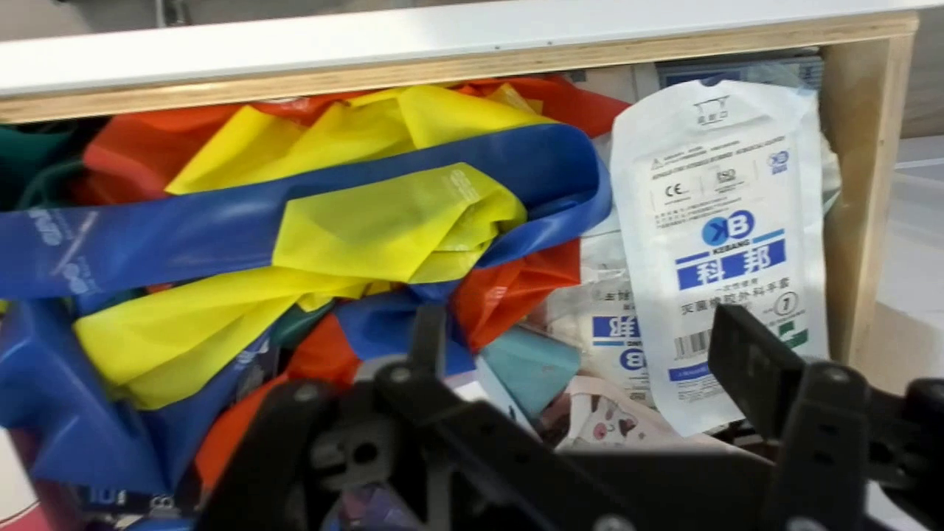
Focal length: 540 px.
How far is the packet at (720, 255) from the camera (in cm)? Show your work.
Real span: about 13.1 cm
Edges: (627, 263), (822, 247)
Span in the image = sqrt((822 - 627)^2 + (263 - 247)^2) = 196 px
Depth = focal length * real span / span in the image = 540 * 13.1 / 196 = 36.1 cm
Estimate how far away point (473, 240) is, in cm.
30.8
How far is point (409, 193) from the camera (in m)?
0.313
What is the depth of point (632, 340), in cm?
39.4
